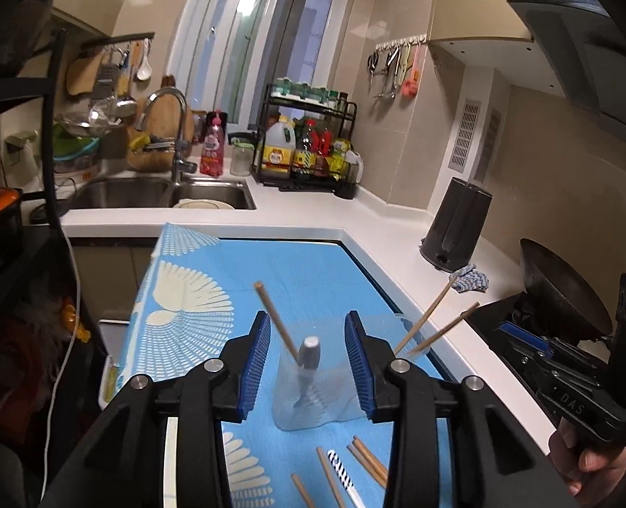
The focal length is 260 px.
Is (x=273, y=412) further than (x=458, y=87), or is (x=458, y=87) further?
(x=458, y=87)

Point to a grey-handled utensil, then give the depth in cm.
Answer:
[309, 357], 17.6 cm

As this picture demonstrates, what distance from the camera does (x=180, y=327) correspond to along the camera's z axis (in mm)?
352

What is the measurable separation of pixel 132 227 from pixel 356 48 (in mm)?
1232

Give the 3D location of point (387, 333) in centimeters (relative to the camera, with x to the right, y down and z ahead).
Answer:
(8.1, 8.6, 25.8)

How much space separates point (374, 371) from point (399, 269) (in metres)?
0.55

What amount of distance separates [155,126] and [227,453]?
1099 mm

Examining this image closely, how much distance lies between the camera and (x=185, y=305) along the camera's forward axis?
395mm

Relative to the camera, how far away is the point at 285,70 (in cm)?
99.3

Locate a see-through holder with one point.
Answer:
(315, 392)

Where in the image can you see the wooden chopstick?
[273,315]

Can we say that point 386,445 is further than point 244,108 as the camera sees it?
No

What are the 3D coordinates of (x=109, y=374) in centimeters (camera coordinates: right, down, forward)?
(-69.5, 41.4, 58.8)

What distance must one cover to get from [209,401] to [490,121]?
1058mm

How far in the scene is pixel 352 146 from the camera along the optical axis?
104.8 centimetres

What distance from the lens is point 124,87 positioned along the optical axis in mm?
670

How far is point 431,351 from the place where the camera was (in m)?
0.42

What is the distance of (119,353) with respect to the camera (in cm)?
64.6

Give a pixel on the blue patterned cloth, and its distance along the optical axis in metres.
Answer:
(292, 274), 0.554 metres

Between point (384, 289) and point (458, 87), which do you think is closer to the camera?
point (384, 289)

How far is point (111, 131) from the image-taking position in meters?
0.66
